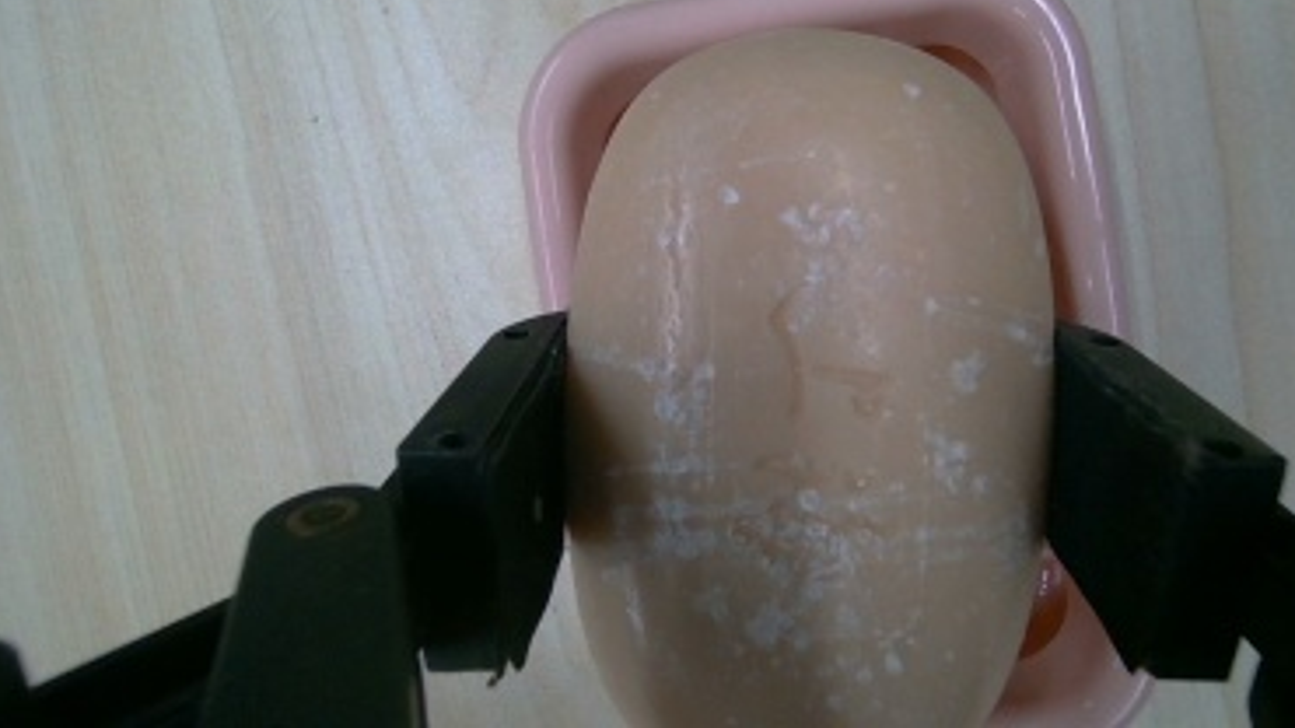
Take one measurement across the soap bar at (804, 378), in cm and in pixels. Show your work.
Actual size ≈ 5.2 cm
Endpoints: (568, 378), (1051, 378)
Size in the image = 1051 - 568 = 483 px
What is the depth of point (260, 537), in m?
0.06
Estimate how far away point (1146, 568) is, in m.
0.07
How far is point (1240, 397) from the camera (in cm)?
14.3
